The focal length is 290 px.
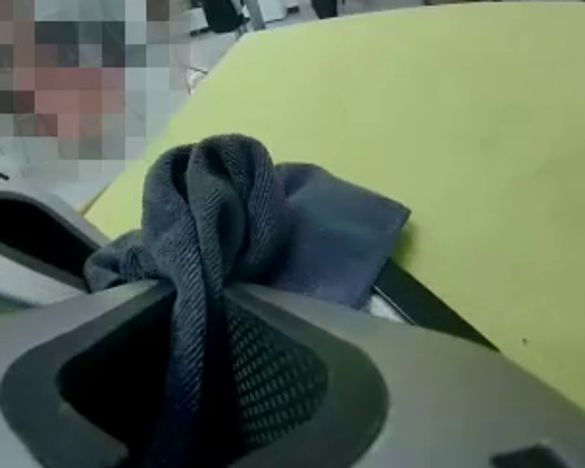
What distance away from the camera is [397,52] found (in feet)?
0.959

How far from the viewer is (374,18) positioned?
14.64 inches

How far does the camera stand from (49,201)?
123 mm

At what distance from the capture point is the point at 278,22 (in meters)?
3.088

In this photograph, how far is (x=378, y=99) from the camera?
243mm

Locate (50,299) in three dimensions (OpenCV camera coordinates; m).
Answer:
(-0.084, 0.030, 0.086)

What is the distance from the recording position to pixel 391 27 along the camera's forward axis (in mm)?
339

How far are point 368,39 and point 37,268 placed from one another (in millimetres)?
407

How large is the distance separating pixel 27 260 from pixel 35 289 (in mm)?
16

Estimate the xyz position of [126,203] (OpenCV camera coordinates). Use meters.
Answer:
(-0.129, -0.019, 0.205)

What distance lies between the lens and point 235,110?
0.267 m

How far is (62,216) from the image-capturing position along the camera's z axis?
0.405ft

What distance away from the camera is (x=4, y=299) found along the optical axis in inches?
2.80

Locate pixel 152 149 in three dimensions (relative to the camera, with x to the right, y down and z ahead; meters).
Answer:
(-0.128, -0.075, 0.243)
